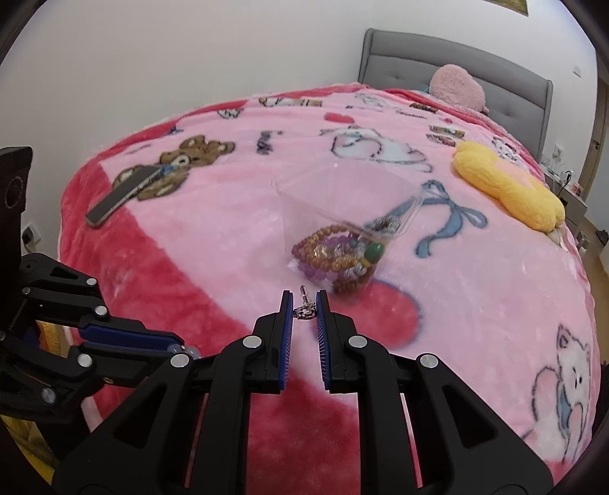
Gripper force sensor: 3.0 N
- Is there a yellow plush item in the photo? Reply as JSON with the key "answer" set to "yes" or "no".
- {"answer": "yes"}
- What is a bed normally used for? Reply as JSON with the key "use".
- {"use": "sleeping or resting"}
- Relative to the camera, is the phone @ (122, 195) nearer than the pink plush @ (456, 90)? Answer yes or no.
- Yes
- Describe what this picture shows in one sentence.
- A robot gripper holds a small silvery item in front of a bed with a pink patterned blanket, on which sit a clear container of beaded jewellery, a dark flat rectangular object and plush items.
- Estimate how far from the lens the grey headboard @ (399, 57) is.
- 129.4 cm
- depth of point (361, 300)
- 17.2 cm
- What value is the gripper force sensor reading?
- 3.0 N
